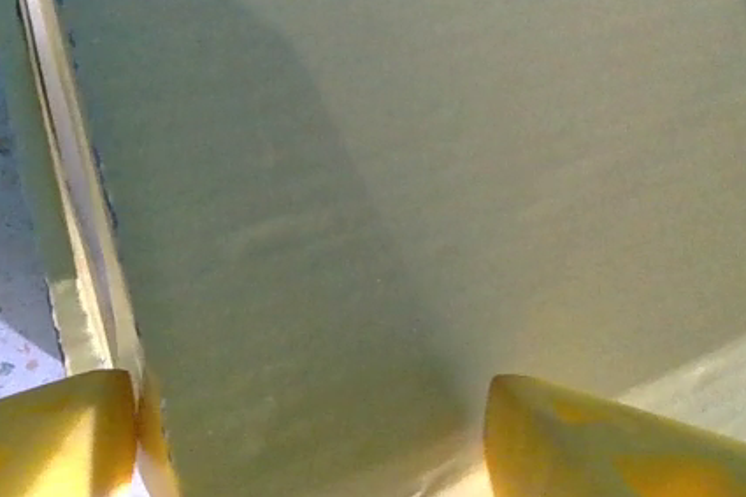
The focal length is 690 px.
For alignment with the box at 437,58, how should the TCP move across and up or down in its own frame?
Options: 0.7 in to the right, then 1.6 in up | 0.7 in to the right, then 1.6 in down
0.7 in to the right, then 1.6 in up
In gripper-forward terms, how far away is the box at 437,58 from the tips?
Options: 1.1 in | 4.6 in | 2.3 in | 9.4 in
1.1 in
